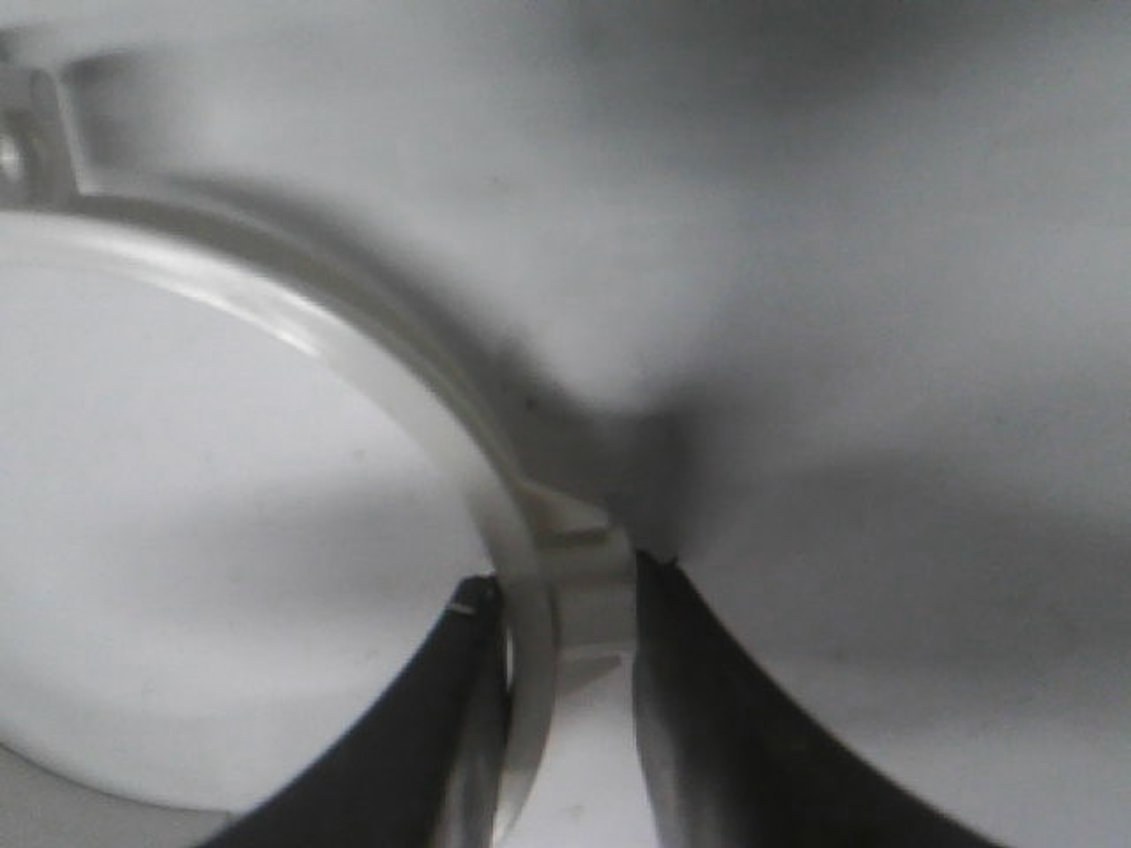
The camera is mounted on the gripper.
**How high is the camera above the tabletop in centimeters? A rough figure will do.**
12cm.

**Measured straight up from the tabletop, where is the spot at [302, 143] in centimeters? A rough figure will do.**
0cm.

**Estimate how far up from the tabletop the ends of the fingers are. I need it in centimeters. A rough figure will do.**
2cm.

